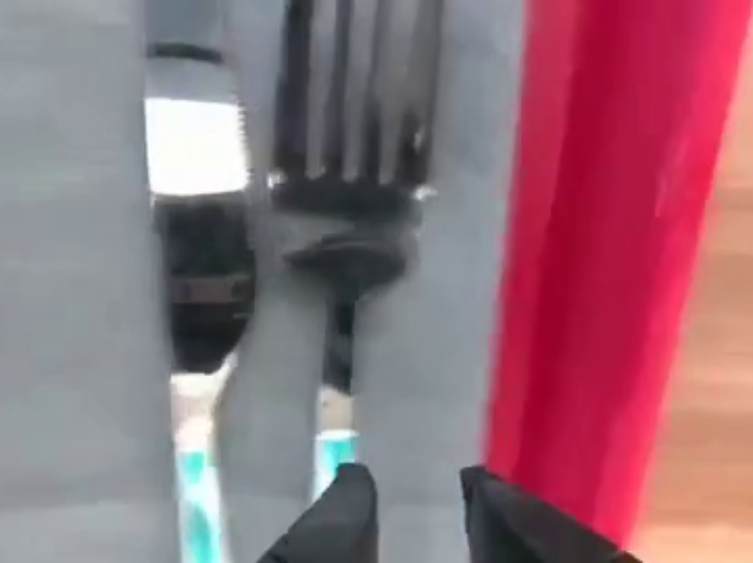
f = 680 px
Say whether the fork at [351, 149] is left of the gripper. Yes.
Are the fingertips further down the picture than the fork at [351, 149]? Yes.
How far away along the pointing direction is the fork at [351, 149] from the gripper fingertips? 1.1 in.
